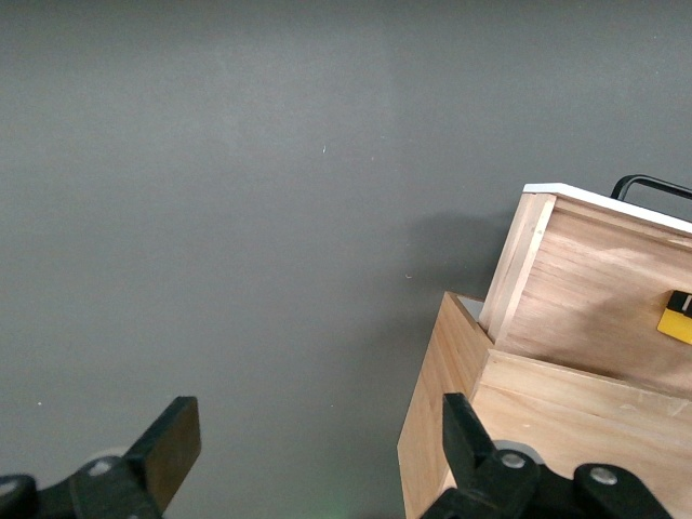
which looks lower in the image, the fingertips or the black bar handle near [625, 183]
the fingertips

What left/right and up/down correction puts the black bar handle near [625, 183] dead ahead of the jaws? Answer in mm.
277 right, 119 up

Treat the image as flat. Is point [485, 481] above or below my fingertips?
below

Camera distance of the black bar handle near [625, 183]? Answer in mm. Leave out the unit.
402

